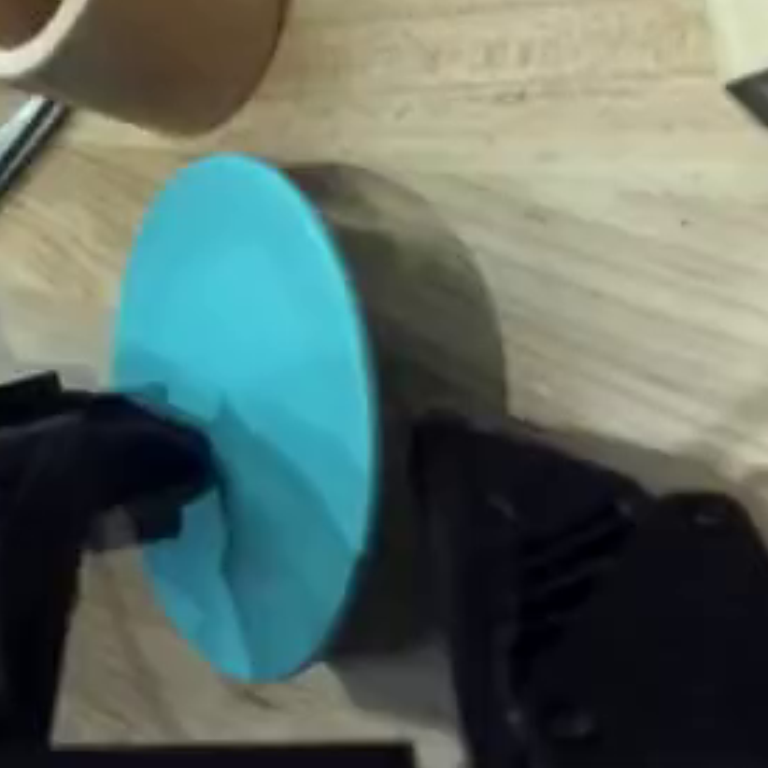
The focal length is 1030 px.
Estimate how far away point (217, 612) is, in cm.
23.3
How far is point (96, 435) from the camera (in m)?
0.227
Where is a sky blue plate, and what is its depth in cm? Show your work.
Location: (242, 340)
Endpoints: (204, 161), (297, 672)
Size in pixels = sqrt((297 - 204)**2 + (672 - 161)**2) = 519 px
Actual size ~ 11.0 cm
Distance = focal length * actual size / size in pixels = 1030 * 11.0 / 519 = 21.8 cm
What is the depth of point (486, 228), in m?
0.213
